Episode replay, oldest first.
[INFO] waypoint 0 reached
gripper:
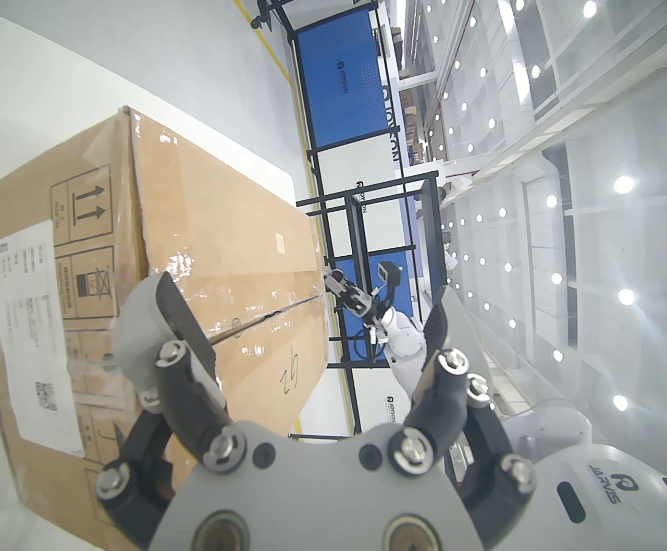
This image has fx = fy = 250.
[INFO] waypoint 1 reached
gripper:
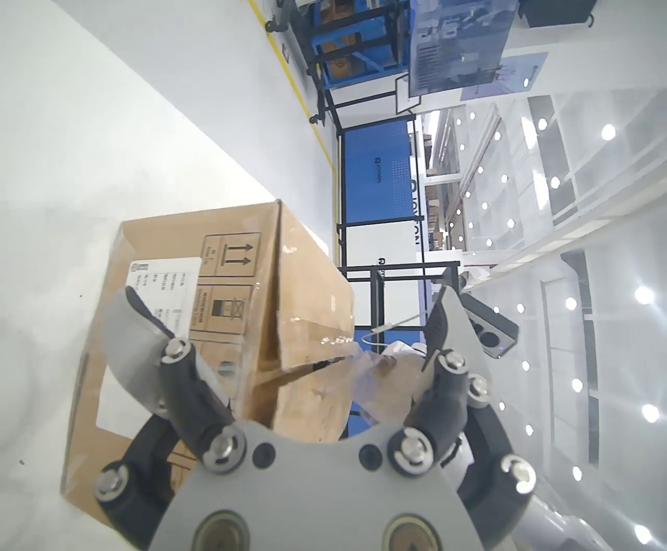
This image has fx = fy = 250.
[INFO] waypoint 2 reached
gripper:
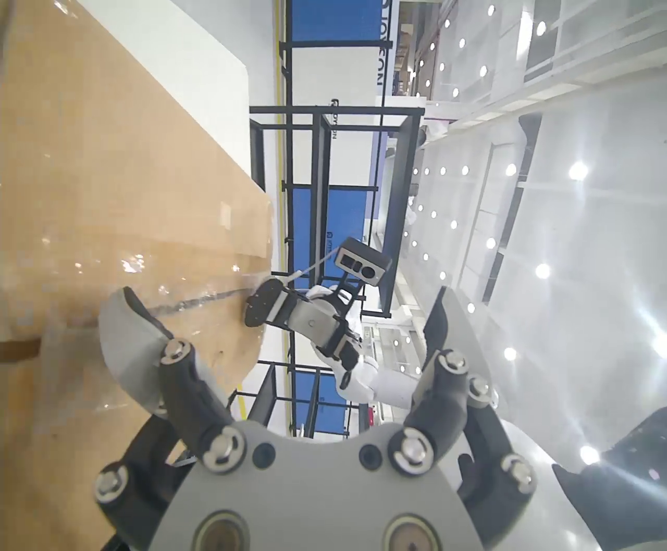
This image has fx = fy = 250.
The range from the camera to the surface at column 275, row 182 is 2.9 m.
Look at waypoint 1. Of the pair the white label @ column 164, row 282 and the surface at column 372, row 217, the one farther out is the surface at column 372, row 217.
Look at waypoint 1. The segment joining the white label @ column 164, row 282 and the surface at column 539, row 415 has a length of 6.5 m.
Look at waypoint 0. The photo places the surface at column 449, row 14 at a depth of 3.7 m.
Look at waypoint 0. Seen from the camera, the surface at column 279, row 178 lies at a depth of 0.7 m.
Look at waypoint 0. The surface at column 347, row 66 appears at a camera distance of 2.9 m.
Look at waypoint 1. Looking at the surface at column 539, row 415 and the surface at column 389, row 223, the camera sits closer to the surface at column 389, row 223.
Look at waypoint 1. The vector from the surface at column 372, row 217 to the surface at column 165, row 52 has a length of 2.8 m.
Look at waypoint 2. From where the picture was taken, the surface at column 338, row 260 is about 0.3 m away.
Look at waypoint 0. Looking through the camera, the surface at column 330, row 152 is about 3.1 m away.
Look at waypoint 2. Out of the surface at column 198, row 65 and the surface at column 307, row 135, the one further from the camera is the surface at column 307, row 135.
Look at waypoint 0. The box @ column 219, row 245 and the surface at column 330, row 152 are 3.4 m apart.
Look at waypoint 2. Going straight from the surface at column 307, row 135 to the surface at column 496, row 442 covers 3.2 m.
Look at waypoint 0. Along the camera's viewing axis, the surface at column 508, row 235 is 5.0 m out.
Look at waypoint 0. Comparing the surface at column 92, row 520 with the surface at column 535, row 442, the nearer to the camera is the surface at column 92, row 520.
